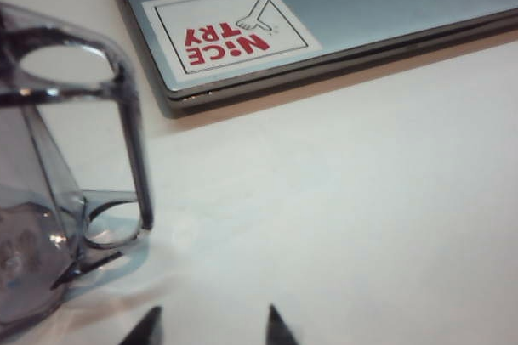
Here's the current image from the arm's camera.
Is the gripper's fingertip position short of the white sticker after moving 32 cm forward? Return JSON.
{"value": false}
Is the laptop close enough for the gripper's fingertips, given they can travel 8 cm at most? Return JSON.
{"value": false}
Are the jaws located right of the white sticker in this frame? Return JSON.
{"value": true}
